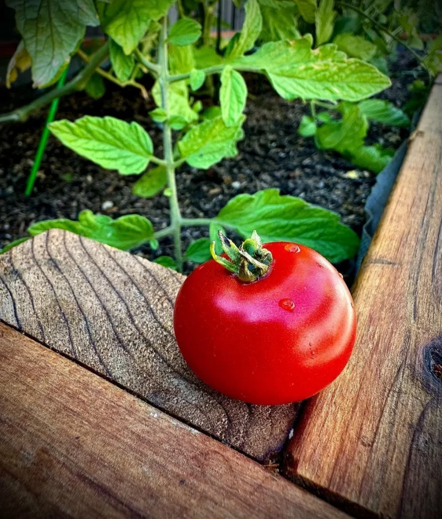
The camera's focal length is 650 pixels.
The distance from the plant branch at pixel x=168, y=145 to the red tomato at pixel x=268, y=327 is 0.18 meters.
The real-world width of the green calyx is close to 0.02 meters.
The span of the red tomato at pixel x=268, y=327 from edge to edge is 0.05 meters.
Of the green garden stake and the green calyx, nearest the camera position is the green calyx.
